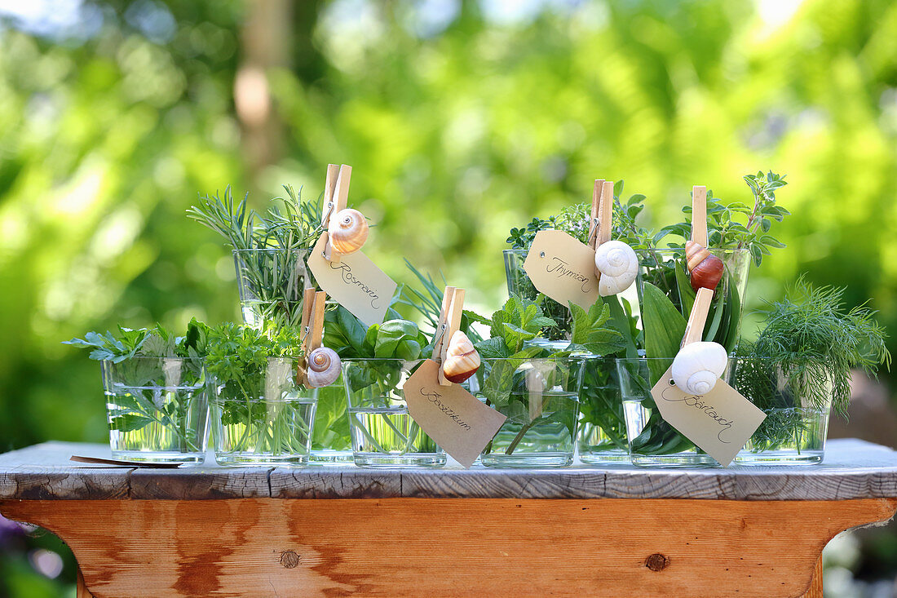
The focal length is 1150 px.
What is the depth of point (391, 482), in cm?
75.8
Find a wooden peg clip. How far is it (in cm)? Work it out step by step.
Position in the image: (601, 215)
Opposite edges: (595, 277), (603, 179)
Size in the image = sqrt((603 - 595)^2 + (277 - 179)^2) = 98 px
Real size ≈ 7.0 cm
Distance = focal length * real size / size in the image = 1150 * 7.0 / 98 = 82.1 cm
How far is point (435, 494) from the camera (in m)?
0.757
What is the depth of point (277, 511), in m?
0.778
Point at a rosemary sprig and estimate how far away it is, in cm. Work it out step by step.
Position in the image: (266, 251)
Opposite edges: (227, 187), (296, 323)
Size in the image = sqrt((296 - 227)^2 + (323 - 187)^2) = 153 px
Real size ≈ 11.1 cm
Distance = focal length * real size / size in the image = 1150 * 11.1 / 153 = 83.4 cm
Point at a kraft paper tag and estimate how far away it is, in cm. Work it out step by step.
Position in the image: (709, 417)
Opposite edges: (651, 391), (750, 435)
Size in the image = sqrt((750 - 651)^2 + (435 - 391)^2) = 108 px
Real size ≈ 7.3 cm
Distance = focal length * real size / size in the image = 1150 * 7.3 / 108 = 77.7 cm
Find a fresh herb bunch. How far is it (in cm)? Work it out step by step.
Position in the image: (510, 373)
Opposite edges: (512, 454), (523, 299)
Size in the image = sqrt((523 - 512)^2 + (454 - 299)^2) = 155 px
Real size ≈ 10.5 cm
Distance = focal length * real size / size in the image = 1150 * 10.5 / 155 = 77.9 cm
